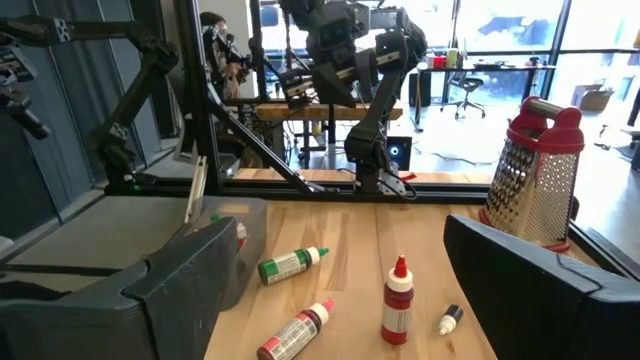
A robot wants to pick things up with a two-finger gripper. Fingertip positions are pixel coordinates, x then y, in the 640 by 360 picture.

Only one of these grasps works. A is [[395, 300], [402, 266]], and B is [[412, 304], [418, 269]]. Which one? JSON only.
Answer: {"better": "A", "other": "slips"}

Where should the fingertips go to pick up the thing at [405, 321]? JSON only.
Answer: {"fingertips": [[384, 272], [417, 287]]}

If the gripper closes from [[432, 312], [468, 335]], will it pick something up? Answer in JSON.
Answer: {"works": true}

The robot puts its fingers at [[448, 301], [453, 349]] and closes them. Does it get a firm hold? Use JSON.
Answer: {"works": true}

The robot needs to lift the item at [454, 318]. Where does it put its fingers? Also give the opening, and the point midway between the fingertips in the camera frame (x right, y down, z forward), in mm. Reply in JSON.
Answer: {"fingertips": [[435, 316], [465, 331]], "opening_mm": 39, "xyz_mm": [170, 190, 418]}

